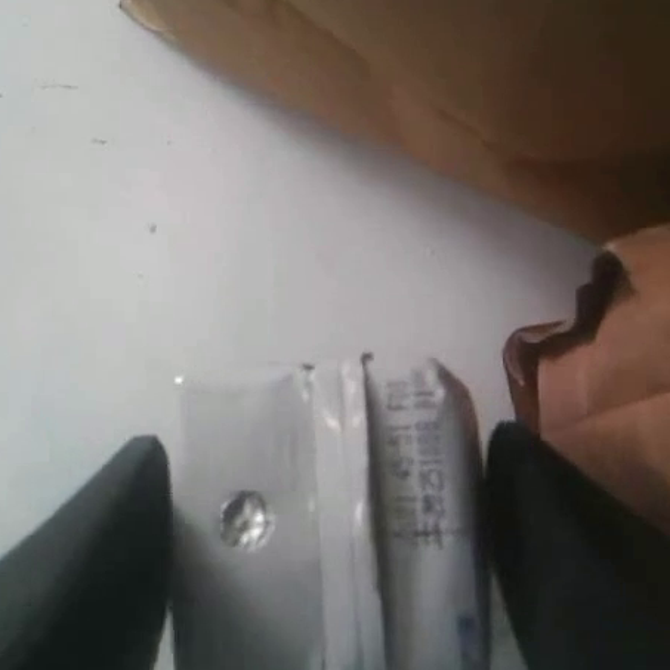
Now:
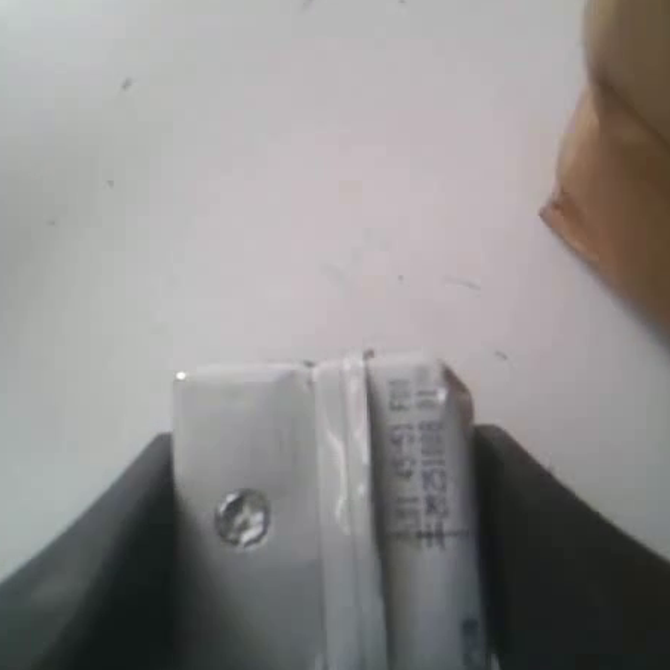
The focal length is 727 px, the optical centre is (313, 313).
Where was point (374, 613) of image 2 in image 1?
moved
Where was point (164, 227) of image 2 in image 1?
out of view
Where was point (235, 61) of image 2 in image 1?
out of view
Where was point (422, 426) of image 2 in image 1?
moved
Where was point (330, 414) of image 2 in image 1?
moved
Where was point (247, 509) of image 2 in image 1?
moved
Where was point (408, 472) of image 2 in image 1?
moved
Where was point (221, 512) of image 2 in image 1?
moved
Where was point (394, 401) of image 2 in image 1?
moved
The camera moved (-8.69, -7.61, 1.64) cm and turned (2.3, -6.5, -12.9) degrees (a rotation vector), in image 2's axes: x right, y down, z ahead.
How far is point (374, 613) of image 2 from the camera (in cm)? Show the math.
In image 1: it moved, so can't triangulate
Estimated depth ≈ 9.4 cm
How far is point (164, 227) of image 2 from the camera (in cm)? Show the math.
In image 1: out of view, so can't triangulate
Estimated depth ≈ 26.2 cm
